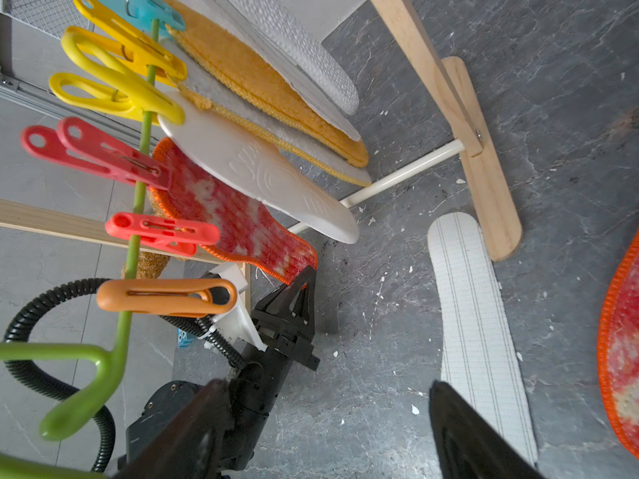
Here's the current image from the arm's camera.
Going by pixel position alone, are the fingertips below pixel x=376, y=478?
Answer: No
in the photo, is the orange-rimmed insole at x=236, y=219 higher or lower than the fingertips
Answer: Higher
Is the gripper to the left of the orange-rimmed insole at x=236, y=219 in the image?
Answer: No
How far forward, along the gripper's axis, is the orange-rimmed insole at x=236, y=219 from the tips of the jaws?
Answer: About 15.8 centimetres
